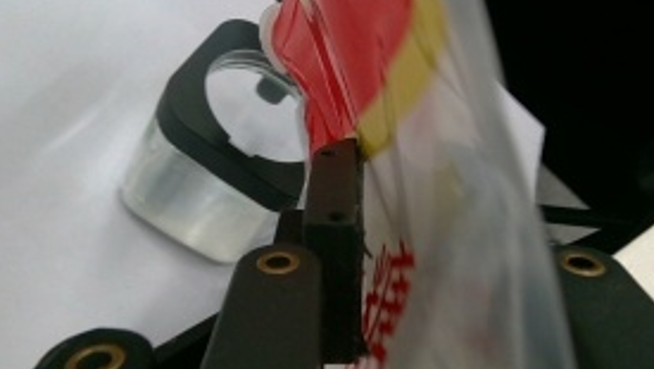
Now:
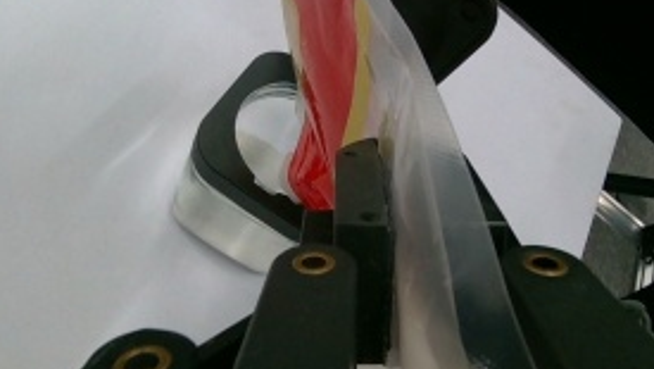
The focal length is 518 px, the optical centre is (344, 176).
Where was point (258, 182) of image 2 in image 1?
[233, 143]
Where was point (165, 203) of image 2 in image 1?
[112, 190]
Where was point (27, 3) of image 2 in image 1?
out of view
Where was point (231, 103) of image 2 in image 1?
[199, 66]
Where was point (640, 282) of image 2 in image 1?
hidden
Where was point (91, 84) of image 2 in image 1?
[23, 62]
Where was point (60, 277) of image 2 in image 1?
out of view
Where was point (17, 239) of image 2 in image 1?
out of view
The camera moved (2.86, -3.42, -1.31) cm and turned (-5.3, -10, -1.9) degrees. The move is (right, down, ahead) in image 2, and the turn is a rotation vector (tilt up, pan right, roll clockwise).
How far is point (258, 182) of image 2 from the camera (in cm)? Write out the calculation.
Match in image 1: (233, 143)
Lens distortion: small
Corrected for the turn = (233, 143) rotated by (5.3, 10, 1.9) degrees = (326, 93)
Disparity in y = 93 - 182 = -89 px
Pixels from centre = 93 - 176 = -83 px
Depth = (focal length * move down - pixels from centre * move ahead) / disparity = (518 * (-3.42) - (-83) * (-1.31)) / (-89) = (-1771.56 - 108.73) / (-89) = -1880.29 / (-89) = 21.1 cm
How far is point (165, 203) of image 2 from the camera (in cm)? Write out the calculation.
Match in image 1: (112, 190)
Lens distortion: small
Corrected for the turn = (112, 190) rotated by (5.3, 10, 1.9) degrees = (214, 137)
Disparity in y = 137 - 203 = -66 px
Pixels from centre = 137 - 176 = -39 px
Depth = (focal length * move down - pixels from centre * move ahead) / disparity = (518 * (-3.42) - (-39) * (-1.31)) / (-66) = (-1771.56 - 51.09) / (-66) = -1822.65 / (-66) = 27.6 cm
